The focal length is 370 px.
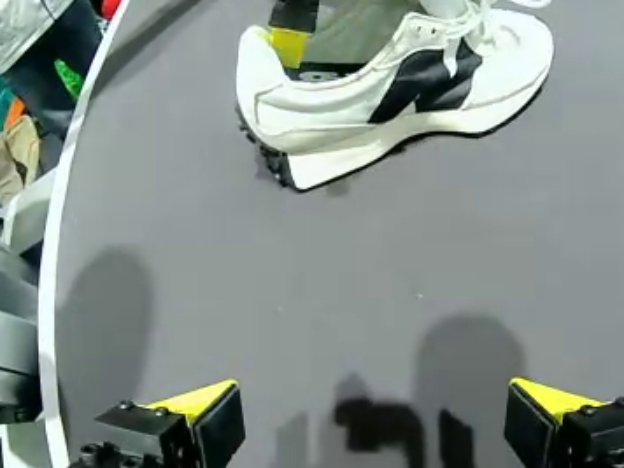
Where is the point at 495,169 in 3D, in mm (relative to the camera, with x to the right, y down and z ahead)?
(144, -54, 267)

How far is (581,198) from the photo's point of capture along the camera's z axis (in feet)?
0.780

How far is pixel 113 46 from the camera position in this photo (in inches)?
21.54

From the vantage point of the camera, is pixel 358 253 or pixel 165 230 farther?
pixel 165 230

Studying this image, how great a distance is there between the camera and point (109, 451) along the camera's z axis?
6.5 centimetres

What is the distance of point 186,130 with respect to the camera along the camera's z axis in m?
0.370

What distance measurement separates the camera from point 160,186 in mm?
344

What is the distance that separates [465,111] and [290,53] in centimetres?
14.5

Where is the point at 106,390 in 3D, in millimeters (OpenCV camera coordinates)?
(-187, 130, 270)

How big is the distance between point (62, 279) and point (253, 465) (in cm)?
28.1

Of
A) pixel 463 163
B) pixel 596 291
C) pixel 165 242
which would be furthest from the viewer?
pixel 165 242

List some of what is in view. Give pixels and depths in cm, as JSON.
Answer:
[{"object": "grey-green insole", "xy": [353, 28], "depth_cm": 25.7}, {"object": "shoe", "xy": [419, 88], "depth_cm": 23.7}]

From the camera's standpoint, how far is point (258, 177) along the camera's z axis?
316 millimetres

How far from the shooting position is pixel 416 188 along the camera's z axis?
276 mm

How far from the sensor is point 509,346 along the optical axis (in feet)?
0.689

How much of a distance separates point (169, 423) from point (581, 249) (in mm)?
277

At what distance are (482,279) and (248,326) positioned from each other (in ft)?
0.558

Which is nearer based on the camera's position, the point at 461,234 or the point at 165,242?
the point at 461,234
